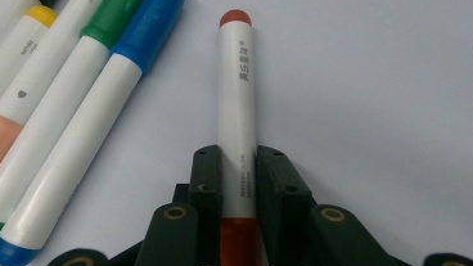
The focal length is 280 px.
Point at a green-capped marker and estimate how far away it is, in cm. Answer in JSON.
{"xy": [0, 197], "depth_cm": 10.3}
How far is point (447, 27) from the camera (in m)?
0.128
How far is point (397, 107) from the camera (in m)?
0.119
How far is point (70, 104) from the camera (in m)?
0.114
